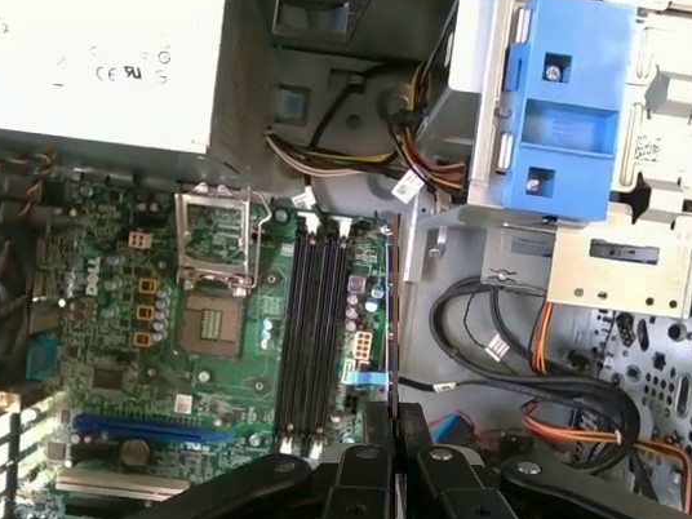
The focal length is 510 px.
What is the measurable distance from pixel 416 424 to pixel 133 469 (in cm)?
28.4

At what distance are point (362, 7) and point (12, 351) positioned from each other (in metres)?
0.263

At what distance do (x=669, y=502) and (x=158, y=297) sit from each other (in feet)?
1.072

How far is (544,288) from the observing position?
1.005 ft

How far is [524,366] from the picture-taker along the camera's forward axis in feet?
1.184

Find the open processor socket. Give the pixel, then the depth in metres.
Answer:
(217, 315), 0.350 metres

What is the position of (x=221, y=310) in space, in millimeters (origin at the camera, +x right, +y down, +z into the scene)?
(-85, 35, 348)

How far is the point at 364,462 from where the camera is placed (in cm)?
11.6

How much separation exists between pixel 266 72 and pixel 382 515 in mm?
277

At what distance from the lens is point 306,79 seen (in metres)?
0.356

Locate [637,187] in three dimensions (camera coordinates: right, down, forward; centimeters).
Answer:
(11.8, -2.9, 20.4)

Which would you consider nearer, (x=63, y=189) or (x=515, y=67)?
(x=515, y=67)

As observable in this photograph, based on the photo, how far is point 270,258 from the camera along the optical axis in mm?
350

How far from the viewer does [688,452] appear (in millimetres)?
248

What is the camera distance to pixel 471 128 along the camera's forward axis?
261 millimetres

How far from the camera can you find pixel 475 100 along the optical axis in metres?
0.214

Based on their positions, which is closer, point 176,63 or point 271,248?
point 176,63

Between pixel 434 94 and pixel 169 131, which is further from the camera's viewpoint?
pixel 434 94

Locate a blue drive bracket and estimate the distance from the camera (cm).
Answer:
(564, 103), 19.5 cm

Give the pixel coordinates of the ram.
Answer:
(391,315)
